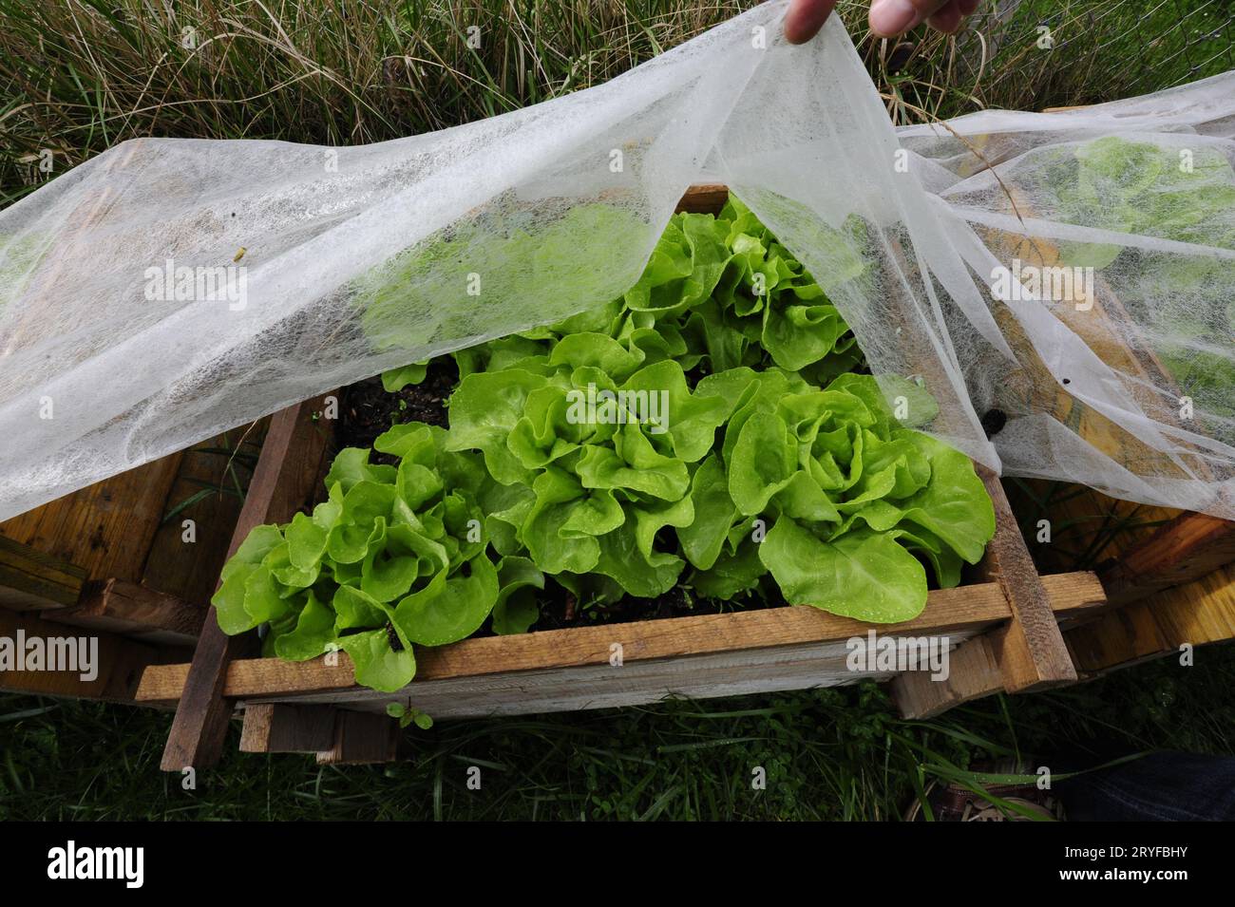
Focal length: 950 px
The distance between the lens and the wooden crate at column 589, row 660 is 82 centimeters.
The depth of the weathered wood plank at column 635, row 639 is 82 centimeters.
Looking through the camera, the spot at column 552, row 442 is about 85 centimeters away.
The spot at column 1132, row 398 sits 85 centimeters from the camera.
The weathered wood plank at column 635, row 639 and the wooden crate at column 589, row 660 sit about 4 centimeters from each other.
